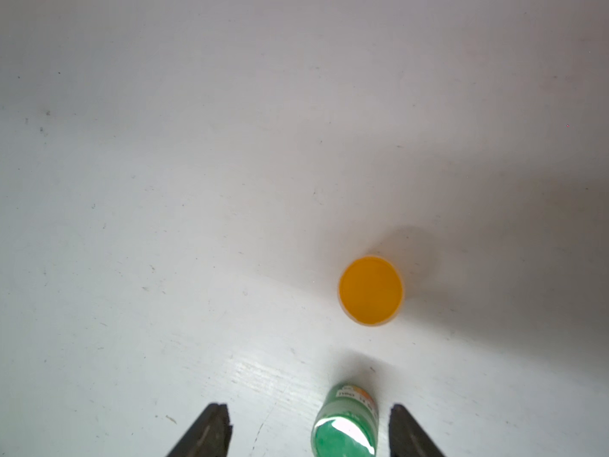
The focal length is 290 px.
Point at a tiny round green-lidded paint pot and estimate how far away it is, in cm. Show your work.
Location: (344, 433)
Opposite edges: (312, 429), (377, 434)
Size in pixels = sqrt((377 - 312)^2 + (434 - 429)^2) = 65 px
Actual size: about 3.2 cm
Depth = focal length * actual size / size in pixels = 290 * 3.2 / 65 = 14.3 cm
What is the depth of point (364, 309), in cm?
14.3
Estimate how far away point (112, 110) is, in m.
0.233
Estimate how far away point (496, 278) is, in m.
0.155
